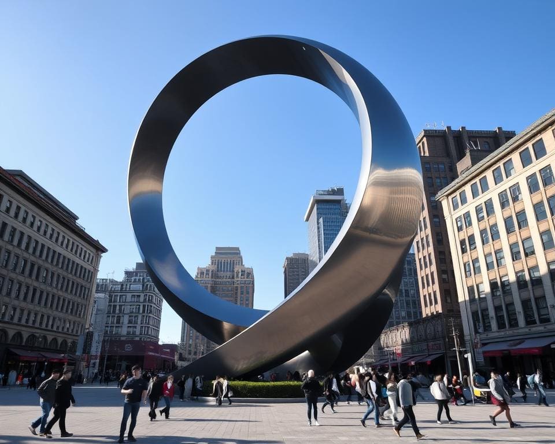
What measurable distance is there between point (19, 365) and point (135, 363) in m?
28.9

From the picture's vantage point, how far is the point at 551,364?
3152 cm

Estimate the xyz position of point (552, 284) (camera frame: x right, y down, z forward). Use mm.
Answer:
(20927, 4775, 31359)

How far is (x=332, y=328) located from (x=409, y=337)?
4794cm

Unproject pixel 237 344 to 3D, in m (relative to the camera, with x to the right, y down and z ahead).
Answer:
(-1.44, 4.38, 14.74)

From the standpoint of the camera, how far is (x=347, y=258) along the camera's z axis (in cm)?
1246

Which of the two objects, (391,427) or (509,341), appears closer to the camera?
(391,427)

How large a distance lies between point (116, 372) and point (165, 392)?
5744cm

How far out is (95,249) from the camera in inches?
2382

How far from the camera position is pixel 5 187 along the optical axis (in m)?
40.2

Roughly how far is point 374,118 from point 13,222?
40550 mm

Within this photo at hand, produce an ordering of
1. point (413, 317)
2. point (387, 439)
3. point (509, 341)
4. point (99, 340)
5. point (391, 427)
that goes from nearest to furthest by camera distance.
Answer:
point (387, 439), point (391, 427), point (509, 341), point (99, 340), point (413, 317)

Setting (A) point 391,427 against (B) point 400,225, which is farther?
(B) point 400,225

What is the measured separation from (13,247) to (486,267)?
1824 inches

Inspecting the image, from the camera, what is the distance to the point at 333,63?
15.0m

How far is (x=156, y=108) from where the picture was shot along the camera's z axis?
1969cm

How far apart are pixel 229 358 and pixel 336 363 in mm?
5338

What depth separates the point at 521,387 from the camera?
62.0 ft

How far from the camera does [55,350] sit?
158ft

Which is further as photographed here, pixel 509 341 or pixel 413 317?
pixel 413 317

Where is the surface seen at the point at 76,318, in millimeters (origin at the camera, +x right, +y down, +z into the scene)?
(-26397, 12648, 54125)

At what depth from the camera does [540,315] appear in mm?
32469

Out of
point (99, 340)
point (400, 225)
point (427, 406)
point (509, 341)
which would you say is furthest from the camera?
point (99, 340)
